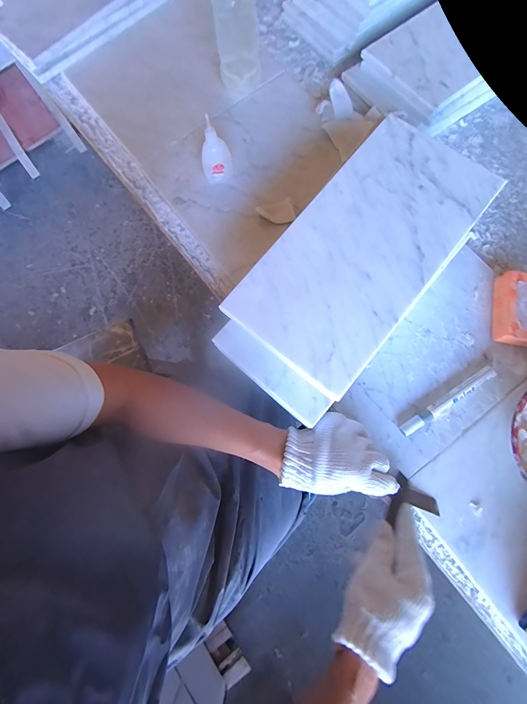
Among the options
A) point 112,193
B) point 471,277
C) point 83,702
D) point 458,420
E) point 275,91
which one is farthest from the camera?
point 112,193

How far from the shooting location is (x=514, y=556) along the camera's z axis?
35.2cm

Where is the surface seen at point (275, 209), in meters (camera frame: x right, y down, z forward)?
(0.019, -0.216, 0.450)

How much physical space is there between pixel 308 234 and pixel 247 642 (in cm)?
125.4

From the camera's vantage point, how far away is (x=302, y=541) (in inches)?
43.16

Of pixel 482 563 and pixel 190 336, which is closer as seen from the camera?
pixel 482 563

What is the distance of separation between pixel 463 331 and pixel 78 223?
63.39 inches

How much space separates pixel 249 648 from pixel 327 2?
5.308 feet

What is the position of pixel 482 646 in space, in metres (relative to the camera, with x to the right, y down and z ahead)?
(0.753, 1.013, 1.021)

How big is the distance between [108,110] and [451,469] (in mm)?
780

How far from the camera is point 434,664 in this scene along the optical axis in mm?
1055

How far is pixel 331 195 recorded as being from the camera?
0.326 m

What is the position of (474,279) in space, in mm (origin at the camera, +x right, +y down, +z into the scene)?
(303, -103, 425)

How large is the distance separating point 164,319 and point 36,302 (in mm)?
609

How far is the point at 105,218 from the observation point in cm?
138.8

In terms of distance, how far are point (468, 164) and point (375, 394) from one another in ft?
0.929

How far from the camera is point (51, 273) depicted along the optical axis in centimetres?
134.7

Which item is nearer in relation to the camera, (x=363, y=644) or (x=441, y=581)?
(x=363, y=644)

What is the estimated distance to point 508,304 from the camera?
38.7cm

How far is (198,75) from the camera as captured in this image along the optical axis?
1.698 feet

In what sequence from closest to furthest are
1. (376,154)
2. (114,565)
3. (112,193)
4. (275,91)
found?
1. (114,565)
2. (376,154)
3. (275,91)
4. (112,193)

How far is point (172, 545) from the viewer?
0.312 meters

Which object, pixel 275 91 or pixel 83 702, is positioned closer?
pixel 83 702
